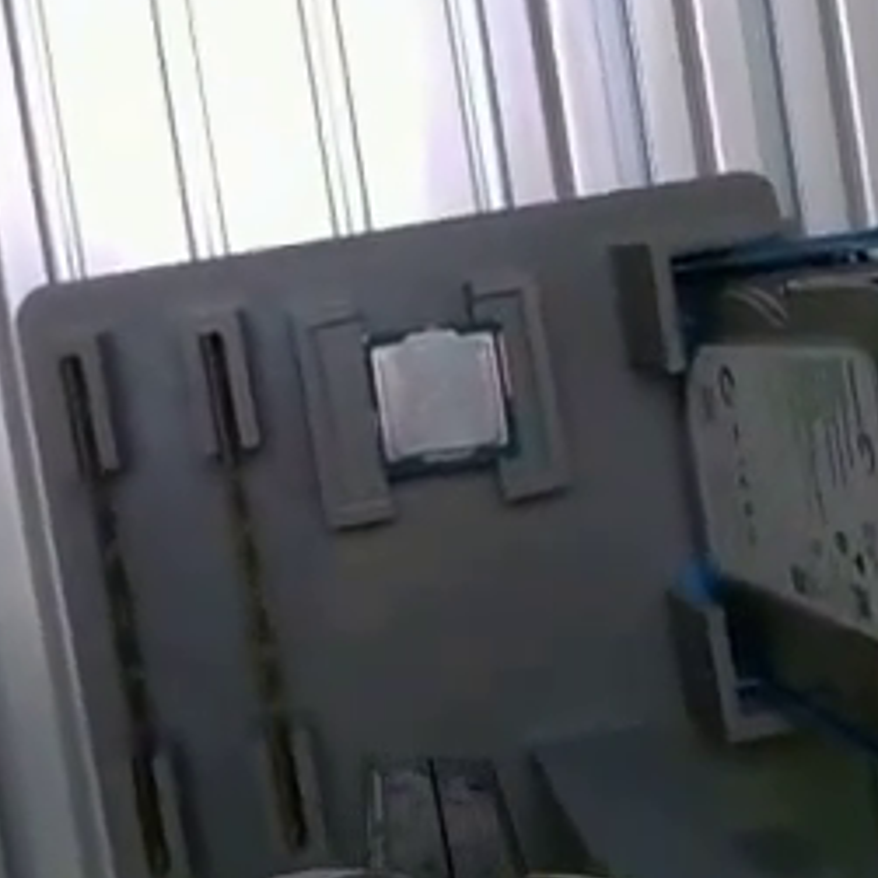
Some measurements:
Q: Which is closer: the hard drive, the CPU?
A: The hard drive
Q: Would you mind estimating how wide the CPU is? [cm] Round it.
A: About 3 cm
Q: How far back from the lens is the gray fixture? [cm] Round it.
A: About 37 cm
Q: Tell me the distance between the hard drive at [855, 533] and the gray fixture at [557, 652]. [cm] Round it.
A: About 12 cm
